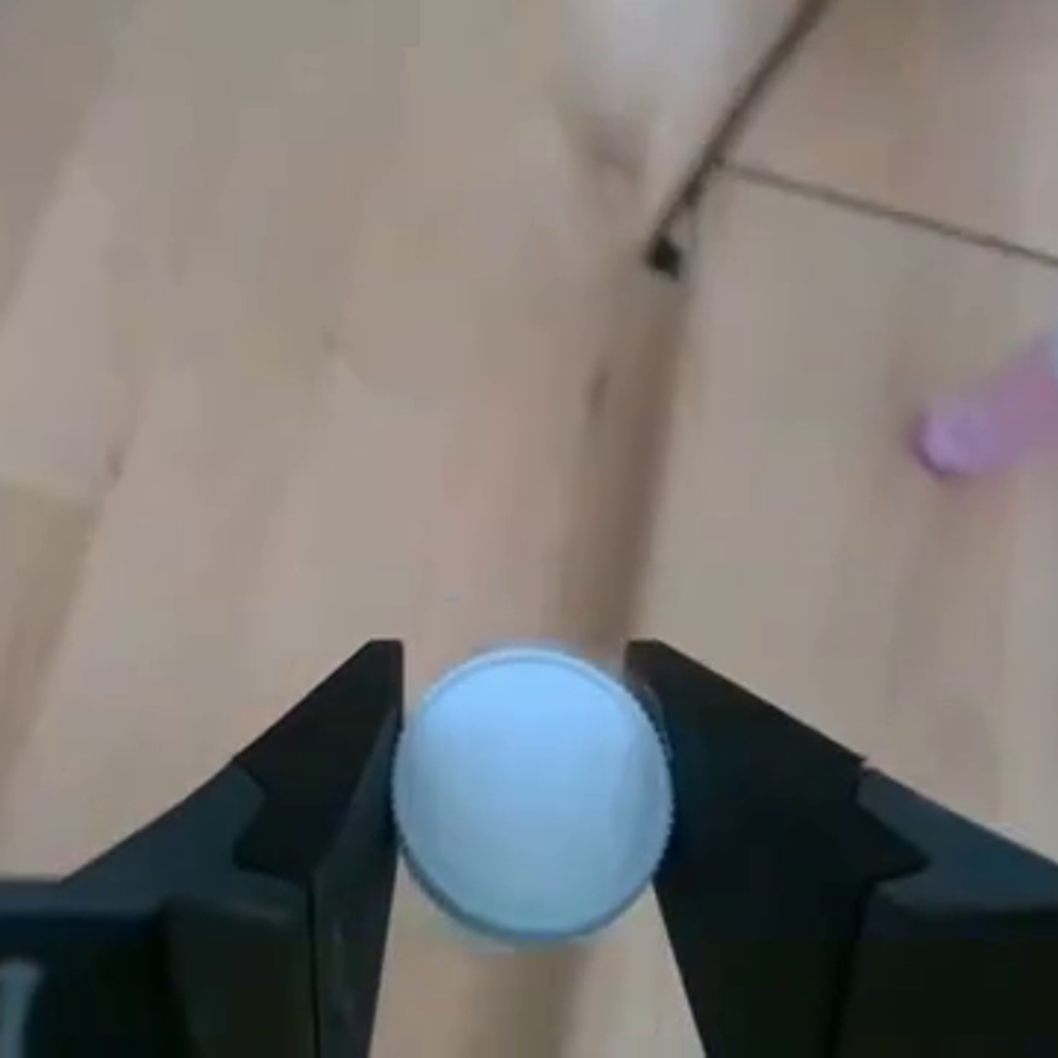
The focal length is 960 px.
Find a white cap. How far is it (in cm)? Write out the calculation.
Location: (533, 797)
Edge pixels: (533, 648), (533, 938)
Span in the image = 938 - 648 = 290 px
Physical span ≈ 2.6 cm
Distance from the camera = focal length · physical span / span in the image = 960 · 2.6 / 290 = 8.6 cm
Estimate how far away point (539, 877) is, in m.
0.09
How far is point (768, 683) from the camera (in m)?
0.25
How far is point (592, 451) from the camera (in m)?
0.31
